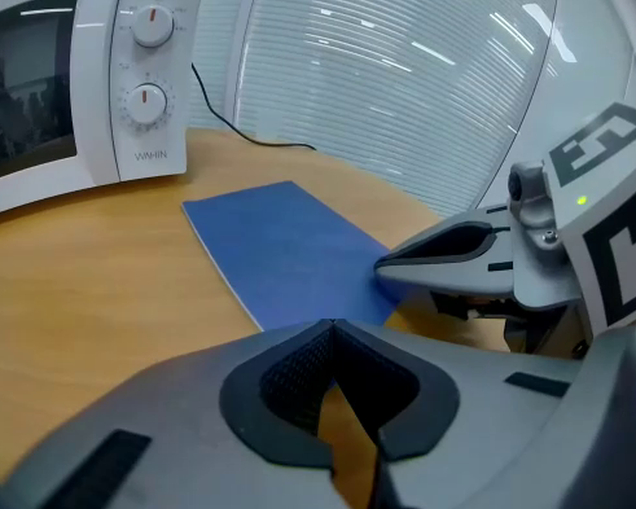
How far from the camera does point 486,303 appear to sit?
3.45 inches

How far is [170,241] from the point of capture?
5.72 inches

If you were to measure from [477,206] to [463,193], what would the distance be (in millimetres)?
131

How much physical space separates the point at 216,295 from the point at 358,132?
0.63 meters

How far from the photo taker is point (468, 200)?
71.6 centimetres

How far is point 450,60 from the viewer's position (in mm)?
358

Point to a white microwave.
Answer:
[38,100]

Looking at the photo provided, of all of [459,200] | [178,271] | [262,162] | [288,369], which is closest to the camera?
[288,369]

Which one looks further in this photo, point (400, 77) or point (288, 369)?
point (400, 77)

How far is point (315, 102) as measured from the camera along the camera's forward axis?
490 millimetres

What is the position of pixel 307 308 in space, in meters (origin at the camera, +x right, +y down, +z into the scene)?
(-0.007, 0.037, 0.134)

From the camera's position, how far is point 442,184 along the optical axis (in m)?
0.67

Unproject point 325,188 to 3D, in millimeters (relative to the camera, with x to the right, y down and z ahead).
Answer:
(12, -101, 288)

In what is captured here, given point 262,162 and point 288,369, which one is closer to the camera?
point 288,369

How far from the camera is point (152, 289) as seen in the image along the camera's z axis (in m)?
0.11

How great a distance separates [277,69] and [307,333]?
2.201 feet

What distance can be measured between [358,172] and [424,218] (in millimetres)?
179

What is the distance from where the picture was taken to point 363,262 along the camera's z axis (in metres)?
0.18

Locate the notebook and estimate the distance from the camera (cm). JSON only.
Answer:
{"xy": [285, 250], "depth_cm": 16.9}
